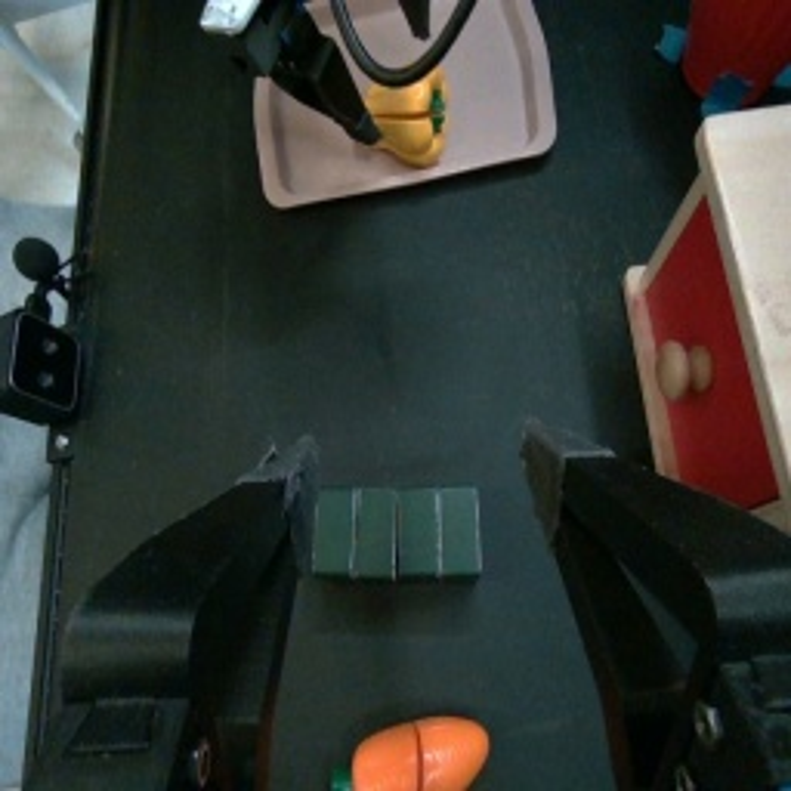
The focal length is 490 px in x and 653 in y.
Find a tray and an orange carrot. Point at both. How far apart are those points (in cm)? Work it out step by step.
Tray: pixel (310, 162), depth ≈ 36.9 cm
Orange carrot: pixel (418, 755), depth ≈ 22.7 cm
Difference across the image ≈ 27.1 cm
Depth difference = 36.9 - 22.7 = 14.2 cm
Straight-line distance = √(difference across the image² + depth difference²) = √(27.1² + 14.2²) = 30.6 cm
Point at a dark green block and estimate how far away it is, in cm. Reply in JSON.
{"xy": [403, 532], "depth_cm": 25.2}
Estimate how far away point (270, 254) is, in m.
0.350
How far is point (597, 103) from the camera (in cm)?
36.9
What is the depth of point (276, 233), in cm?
35.5
